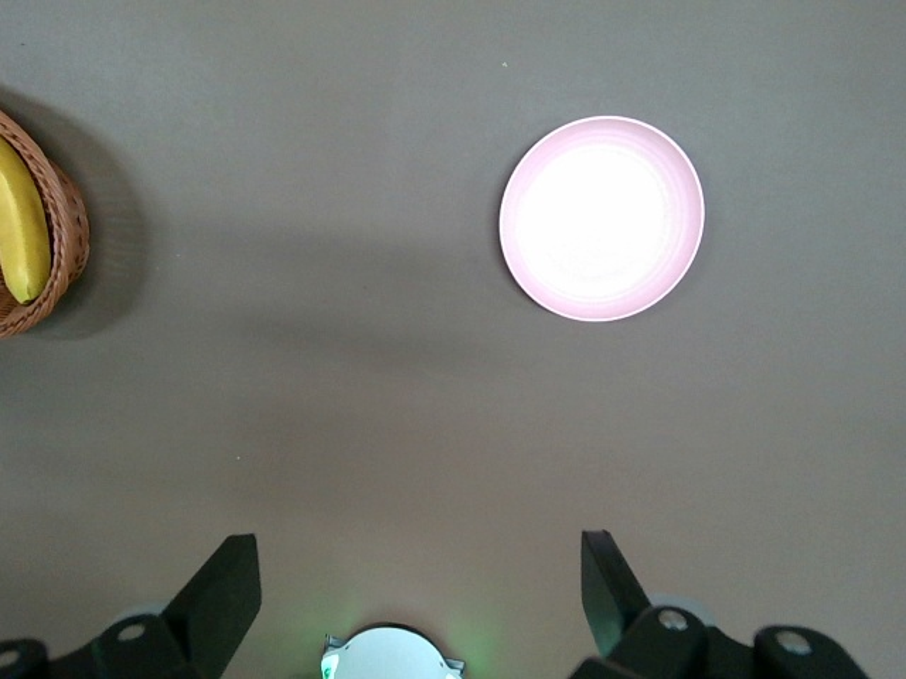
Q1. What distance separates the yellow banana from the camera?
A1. 54.1 cm

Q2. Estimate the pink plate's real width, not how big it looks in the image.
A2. 20.1 cm

